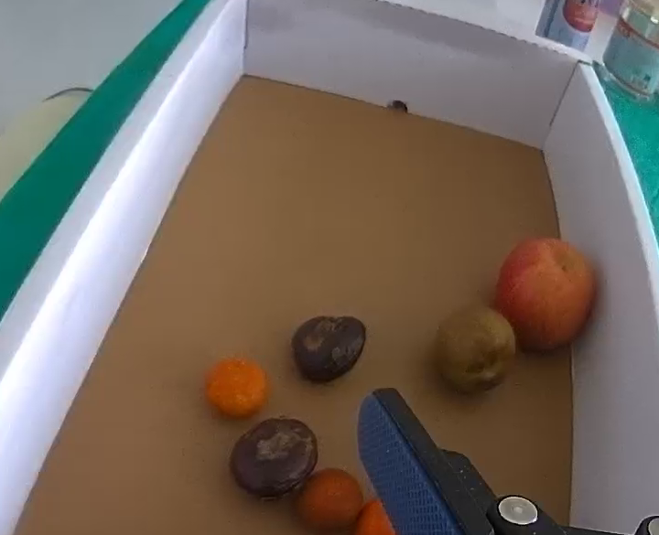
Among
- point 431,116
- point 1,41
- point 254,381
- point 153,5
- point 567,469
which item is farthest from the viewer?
point 153,5

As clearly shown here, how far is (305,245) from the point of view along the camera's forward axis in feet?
1.211

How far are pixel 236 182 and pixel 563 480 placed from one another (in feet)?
0.968

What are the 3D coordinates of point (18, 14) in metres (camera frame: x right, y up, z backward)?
(-0.987, 0.857, -1.528)

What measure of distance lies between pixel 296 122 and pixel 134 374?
0.247 m

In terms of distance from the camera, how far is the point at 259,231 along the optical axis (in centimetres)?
36.9

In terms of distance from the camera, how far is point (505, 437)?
1.024 feet

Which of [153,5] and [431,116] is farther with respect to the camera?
[153,5]

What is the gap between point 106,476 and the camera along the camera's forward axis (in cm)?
25.5

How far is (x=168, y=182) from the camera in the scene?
352 millimetres

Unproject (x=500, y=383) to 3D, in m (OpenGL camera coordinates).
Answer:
(0.108, -0.070, -0.333)

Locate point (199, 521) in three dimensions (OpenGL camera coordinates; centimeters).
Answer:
(-5.7, -12.5, -25.2)

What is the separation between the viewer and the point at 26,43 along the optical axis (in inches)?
56.25

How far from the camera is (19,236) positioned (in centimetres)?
32.8

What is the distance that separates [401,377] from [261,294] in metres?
0.098

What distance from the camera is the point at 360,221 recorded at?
15.42 inches

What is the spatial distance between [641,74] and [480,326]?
47.5 centimetres

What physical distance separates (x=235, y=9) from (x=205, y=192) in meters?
0.149

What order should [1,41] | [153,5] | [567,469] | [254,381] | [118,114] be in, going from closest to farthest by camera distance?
[254,381], [567,469], [118,114], [1,41], [153,5]

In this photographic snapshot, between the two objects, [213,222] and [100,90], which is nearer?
[213,222]

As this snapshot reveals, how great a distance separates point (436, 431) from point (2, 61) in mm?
1605

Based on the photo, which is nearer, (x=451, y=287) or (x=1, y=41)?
(x=451, y=287)

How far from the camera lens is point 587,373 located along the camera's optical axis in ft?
1.074
